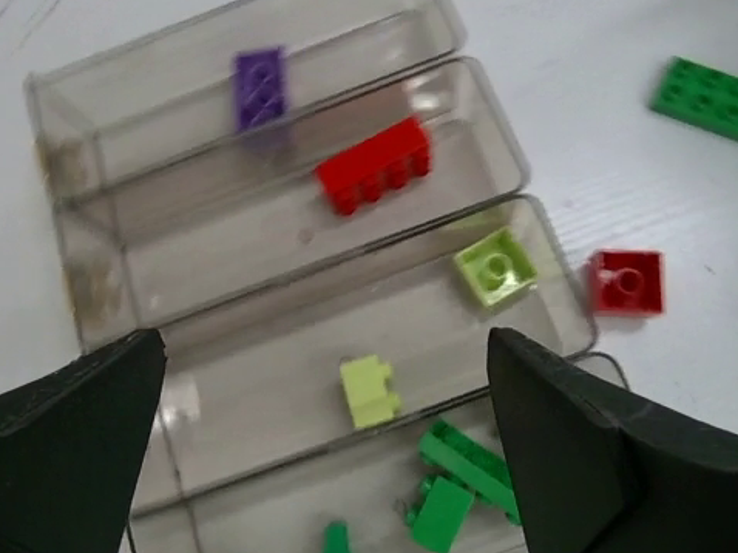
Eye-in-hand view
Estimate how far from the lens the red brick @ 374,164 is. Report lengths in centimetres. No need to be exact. Approximately 32cm.
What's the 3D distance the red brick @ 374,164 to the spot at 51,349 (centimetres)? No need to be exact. Approximately 22cm.
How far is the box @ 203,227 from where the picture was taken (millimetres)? Approximately 358mm.
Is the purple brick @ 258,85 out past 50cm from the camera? Nope.
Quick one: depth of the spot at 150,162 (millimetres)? Approximately 372mm.
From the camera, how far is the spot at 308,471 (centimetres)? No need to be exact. Approximately 32cm.
